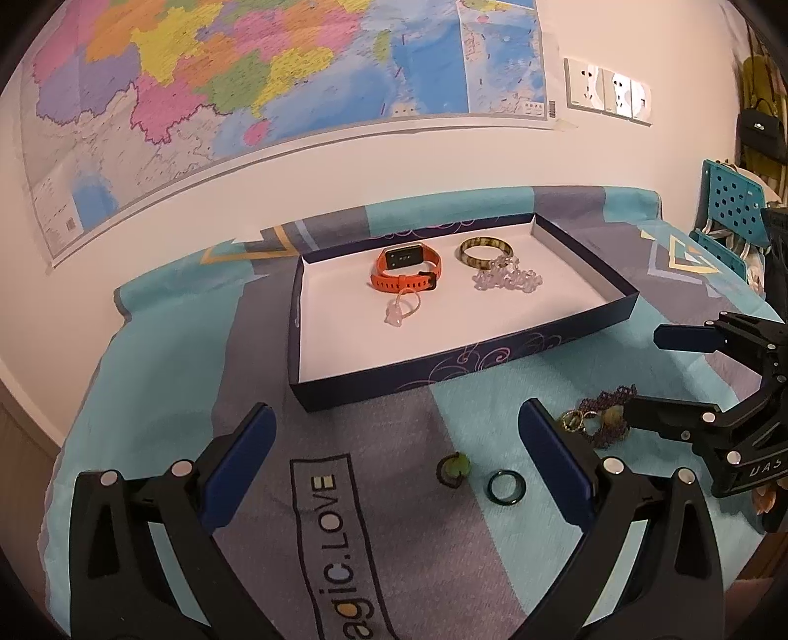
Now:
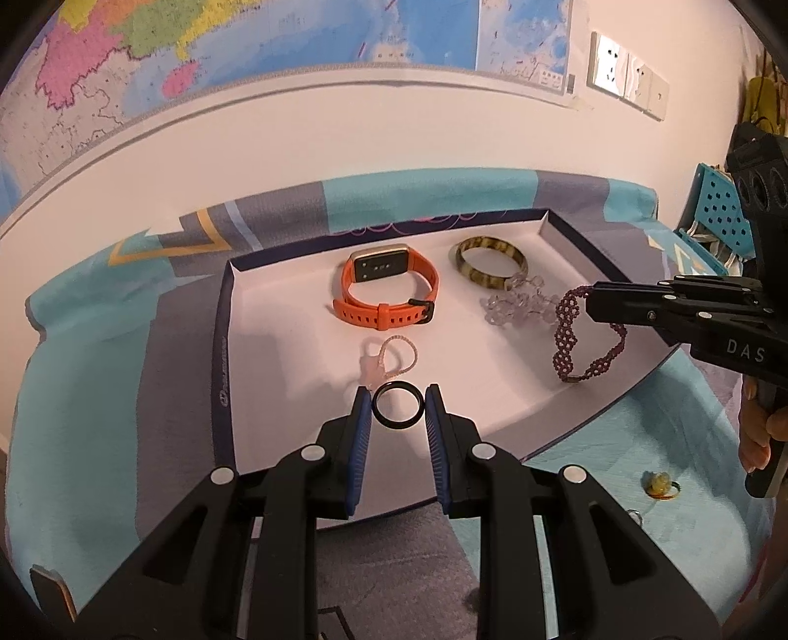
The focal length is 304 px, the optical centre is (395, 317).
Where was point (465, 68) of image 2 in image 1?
[461, 113]
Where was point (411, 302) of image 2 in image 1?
[421, 273]
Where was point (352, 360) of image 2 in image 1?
[381, 311]
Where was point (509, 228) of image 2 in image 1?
[504, 230]
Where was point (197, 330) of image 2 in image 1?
[276, 300]
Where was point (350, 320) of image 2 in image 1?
[382, 288]
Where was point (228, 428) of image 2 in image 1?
[297, 338]
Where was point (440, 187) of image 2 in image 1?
[452, 206]
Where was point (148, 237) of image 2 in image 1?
[235, 244]
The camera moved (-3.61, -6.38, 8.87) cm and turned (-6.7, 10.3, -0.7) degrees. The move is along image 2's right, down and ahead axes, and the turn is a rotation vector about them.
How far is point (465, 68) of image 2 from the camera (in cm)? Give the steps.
In image 1: (461, 113)
Lens distortion: too large to triangulate
Estimated depth ≈ 21.8 cm
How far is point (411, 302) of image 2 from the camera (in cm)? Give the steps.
In image 1: (421, 273)
Lens distortion: small
Without the rotation = (421, 273) rotated by (6.7, -10.3, 0.7) degrees = (367, 236)
Disparity in y = 236 − 302 = -66 px
Pixels from centre = 236 − 317 = -81 px
Depth = (focal length × move down − pixels from centre × move ahead) / disparity = (304 × (-6.38) − (-81) × 8.87) / (-66) = (-1939.52 − (-718.47)) / (-66) = -1221.05 / (-66) = 18.5 cm
